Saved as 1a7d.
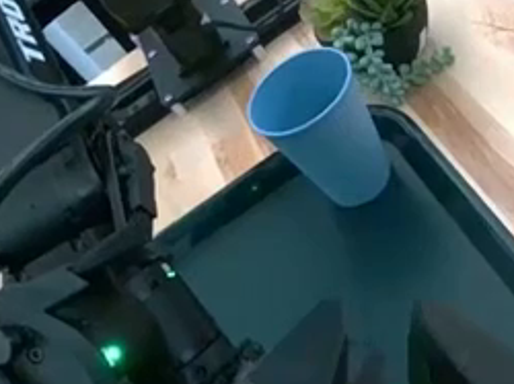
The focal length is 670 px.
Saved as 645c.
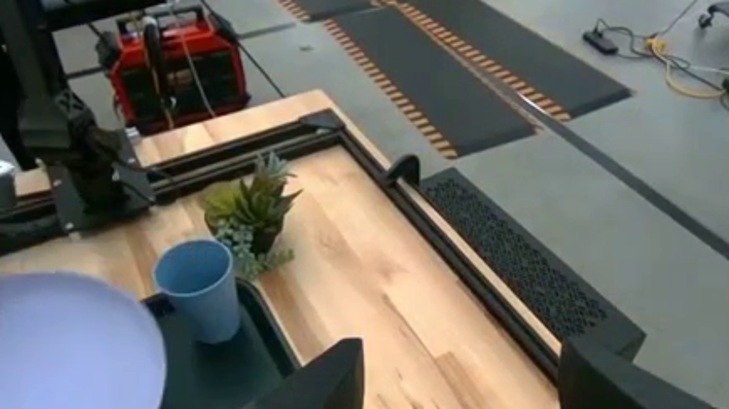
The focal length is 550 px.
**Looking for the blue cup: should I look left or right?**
Left.

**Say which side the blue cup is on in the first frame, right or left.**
Right.

